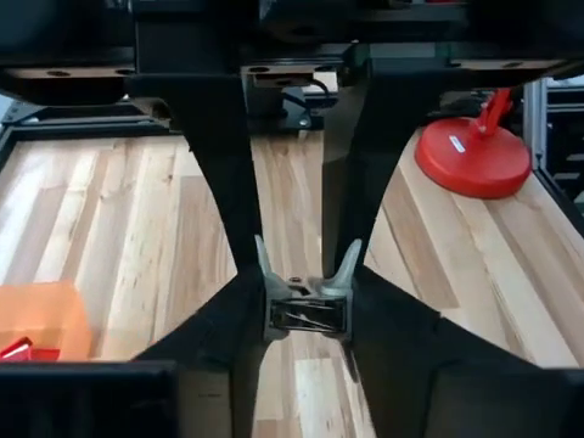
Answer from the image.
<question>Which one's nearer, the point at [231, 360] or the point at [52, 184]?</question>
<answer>The point at [231, 360] is closer.</answer>
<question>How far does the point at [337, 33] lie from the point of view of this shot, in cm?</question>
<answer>Looks like 10.9 cm.</answer>
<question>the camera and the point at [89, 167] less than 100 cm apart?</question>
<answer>Yep.</answer>
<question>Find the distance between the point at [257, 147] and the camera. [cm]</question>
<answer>It's 57.5 cm away.</answer>
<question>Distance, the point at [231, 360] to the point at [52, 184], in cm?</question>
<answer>Roughly 54.1 cm.</answer>
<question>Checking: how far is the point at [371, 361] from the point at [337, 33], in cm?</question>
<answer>Straight line: 8.5 cm.</answer>
